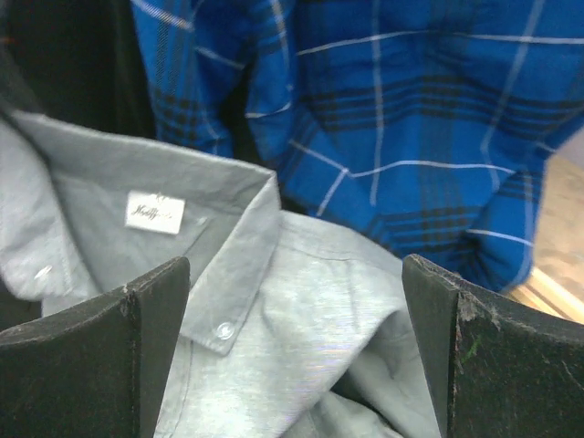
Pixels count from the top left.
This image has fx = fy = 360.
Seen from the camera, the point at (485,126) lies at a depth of 0.336 meters.
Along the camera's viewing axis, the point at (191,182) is 0.226 meters out.
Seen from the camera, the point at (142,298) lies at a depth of 0.105 meters.
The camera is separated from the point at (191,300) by 0.217 meters.
